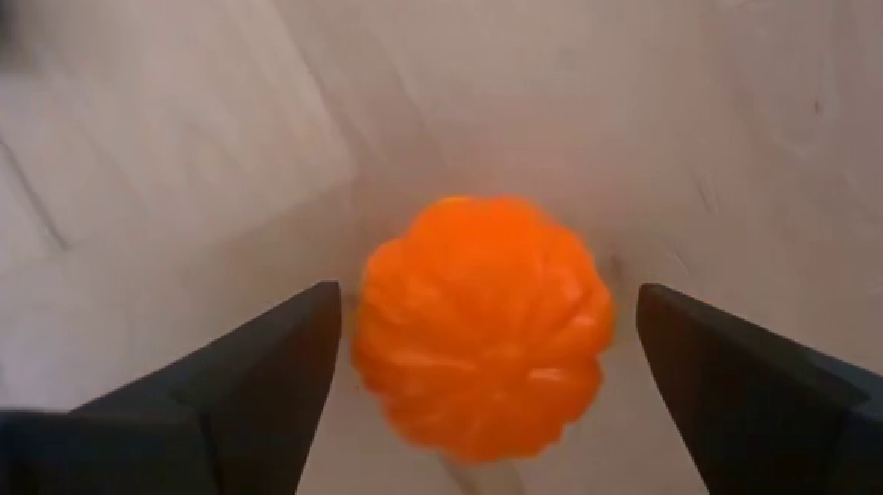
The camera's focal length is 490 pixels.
Find the distance between the pumpkin located at (488, 308) and the camera. In cm, please. No need to be exact. Reply in plain English.
From where the picture was taken, the pumpkin located at (488, 308) is about 8 centimeters away.
